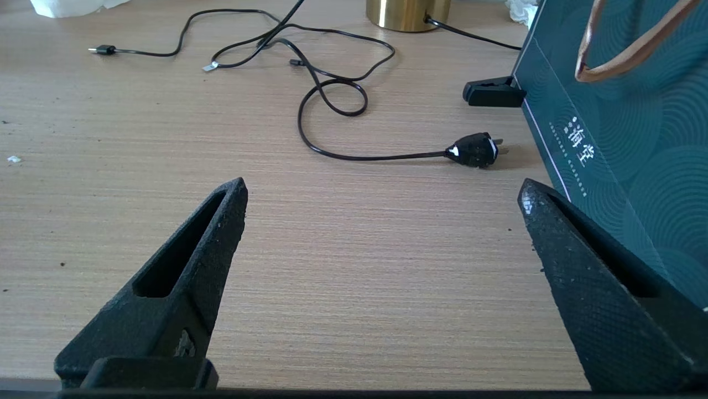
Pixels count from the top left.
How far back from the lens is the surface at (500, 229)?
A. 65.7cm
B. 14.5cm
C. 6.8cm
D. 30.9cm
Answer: D
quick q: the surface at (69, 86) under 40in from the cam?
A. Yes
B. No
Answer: A
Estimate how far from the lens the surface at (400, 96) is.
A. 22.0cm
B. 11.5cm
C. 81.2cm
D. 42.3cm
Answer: D
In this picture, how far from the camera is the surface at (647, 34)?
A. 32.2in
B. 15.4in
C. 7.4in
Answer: C
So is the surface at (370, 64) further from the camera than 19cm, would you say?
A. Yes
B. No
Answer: A
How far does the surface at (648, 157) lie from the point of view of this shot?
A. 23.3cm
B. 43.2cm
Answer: A
